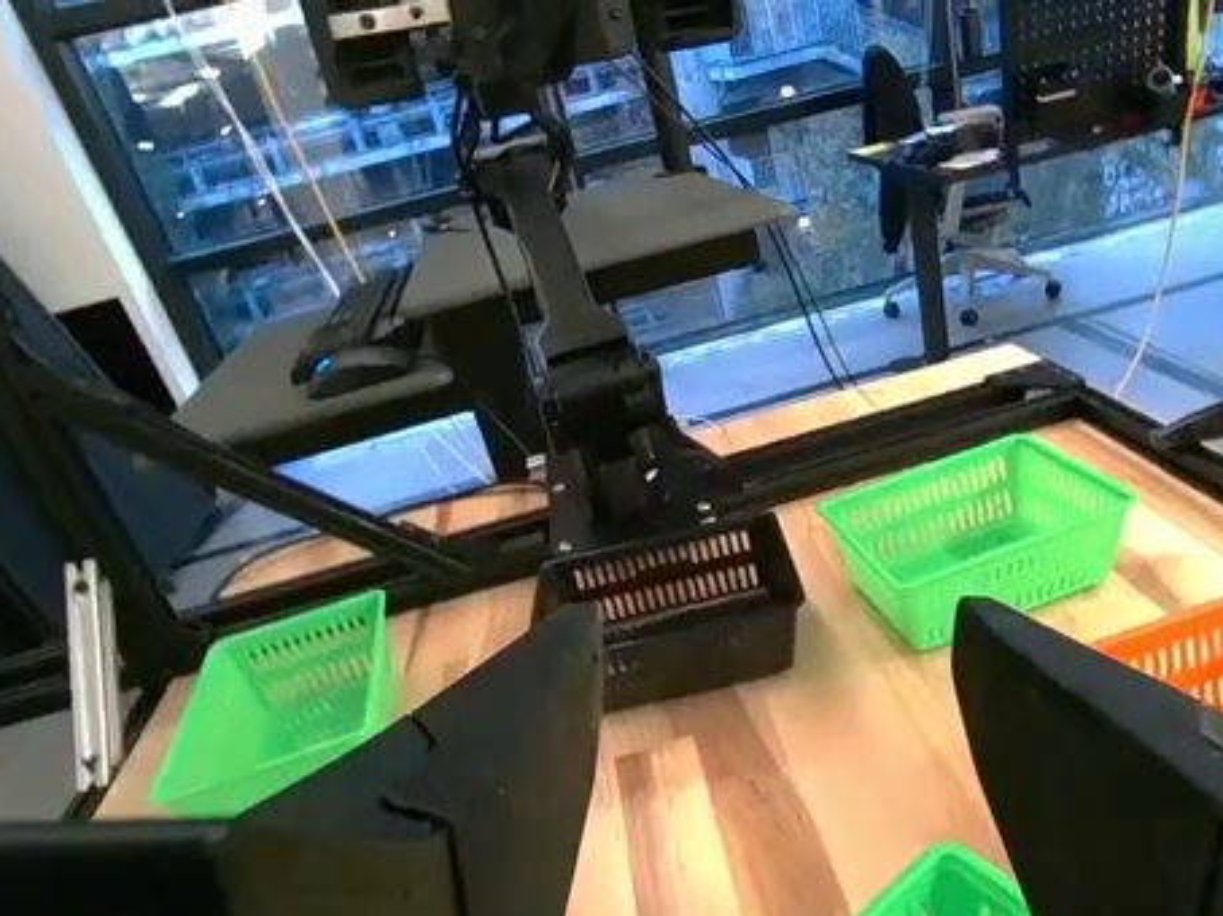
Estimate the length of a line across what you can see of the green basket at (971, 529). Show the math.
True size ≈ 16.5 cm
Edge pixels: (853, 584), (1115, 483)
Size in the image = sqrt((1115 - 853)^2 + (584 - 483)^2) = 281 px
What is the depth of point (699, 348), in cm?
379.0
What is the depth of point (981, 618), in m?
0.097
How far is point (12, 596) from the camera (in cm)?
240.5
